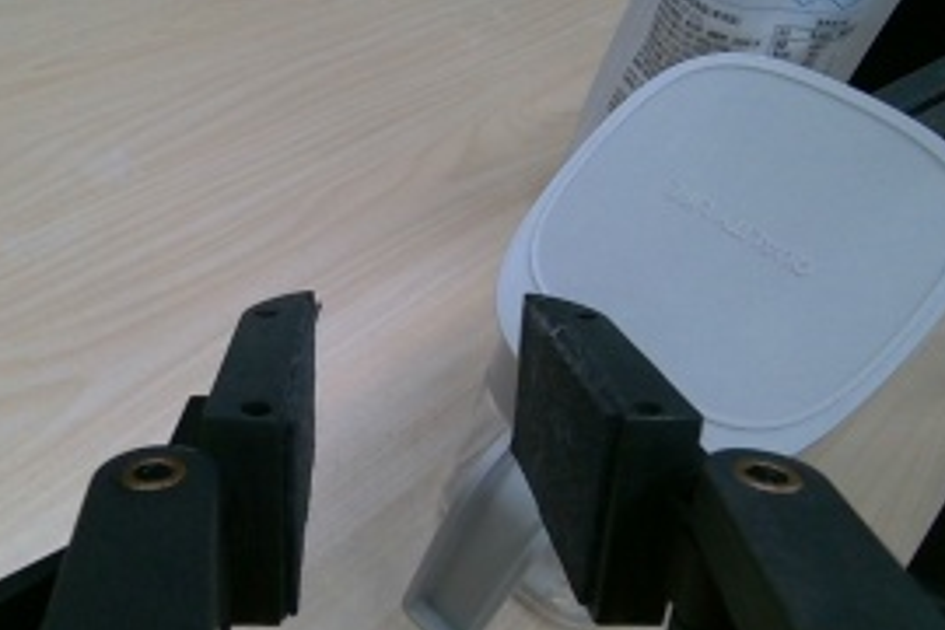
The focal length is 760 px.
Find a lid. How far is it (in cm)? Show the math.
Location: (761, 218)
Edge pixels: (572, 158), (919, 341)
Span in pixels = sqrt((919 - 572)^2 + (341 - 158)^2) = 392 px
Actual span ≈ 7.5 cm
Depth = focal length * actual span / span in pixels = 760 * 7.5 / 392 = 14.5 cm
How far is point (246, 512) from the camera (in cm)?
8.3
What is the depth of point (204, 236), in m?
0.32
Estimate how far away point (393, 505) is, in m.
0.26
